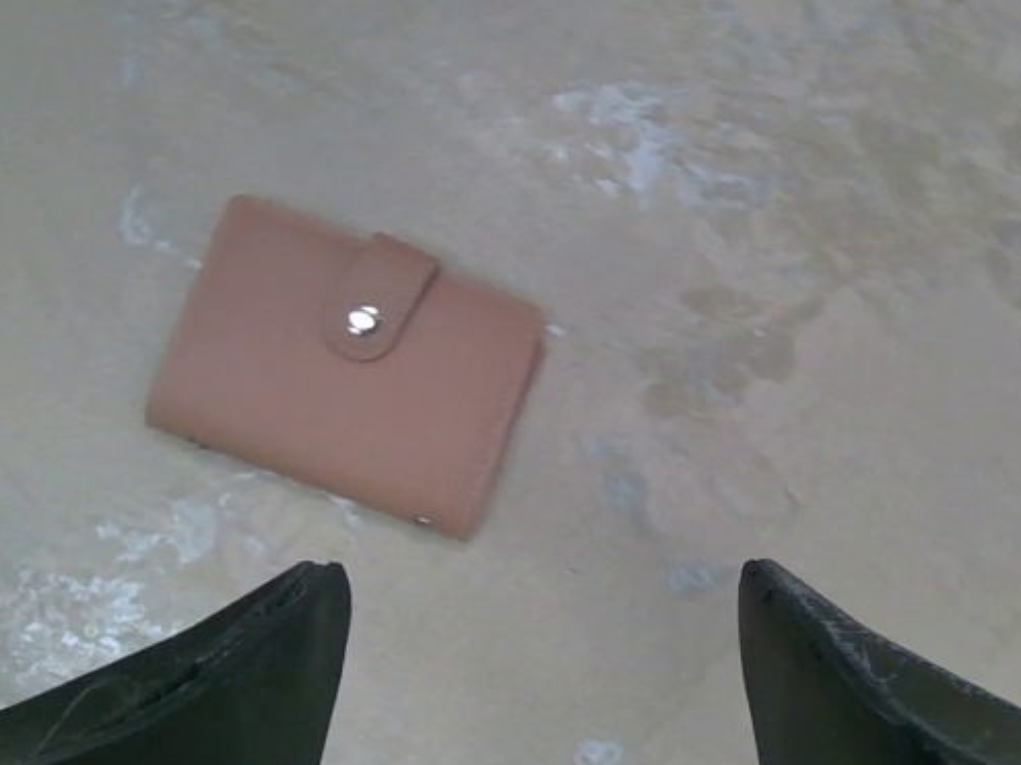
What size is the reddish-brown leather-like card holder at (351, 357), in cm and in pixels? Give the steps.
Real size ≈ 10.5 cm
Edge pixels: (188, 300), (513, 422)
Size in the image = sqrt((513 - 188)^2 + (422 - 300)^2) = 347 px
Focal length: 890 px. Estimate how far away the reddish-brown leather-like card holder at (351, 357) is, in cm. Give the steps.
Distance from the camera = focal length * real size / size in the image = 890 * 10.5 / 347 = 26.9 cm
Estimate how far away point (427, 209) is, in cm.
29.3
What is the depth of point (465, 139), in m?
0.296
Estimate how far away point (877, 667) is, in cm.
9.6
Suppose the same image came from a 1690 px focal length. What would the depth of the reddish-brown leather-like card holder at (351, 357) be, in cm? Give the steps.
Distance from the camera = focal length * real size / size in the image = 1690 * 10.5 / 347 = 51.1 cm
